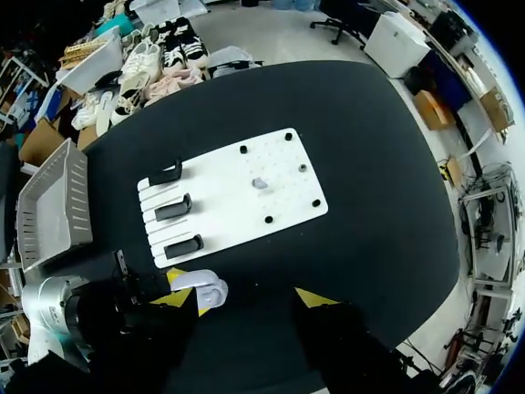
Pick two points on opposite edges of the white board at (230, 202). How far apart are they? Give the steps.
True size ≈ 16.0 cm
Opposite edges: (213, 150), (244, 242)
Size in pixels = sqrt((244 - 213)^2 + (242 - 150)^2) = 97 px
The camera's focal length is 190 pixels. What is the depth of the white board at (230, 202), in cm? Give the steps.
Distance from the camera = focal length * true size / size in pixels = 190 * 16.0 / 97 = 31.3 cm
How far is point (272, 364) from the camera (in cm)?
27.5
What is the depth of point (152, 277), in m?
0.184
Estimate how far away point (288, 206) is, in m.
0.293
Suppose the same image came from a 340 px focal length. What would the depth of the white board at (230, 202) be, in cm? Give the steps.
Distance from the camera = focal length * true size / size in pixels = 340 * 16.0 / 97 = 56.1 cm
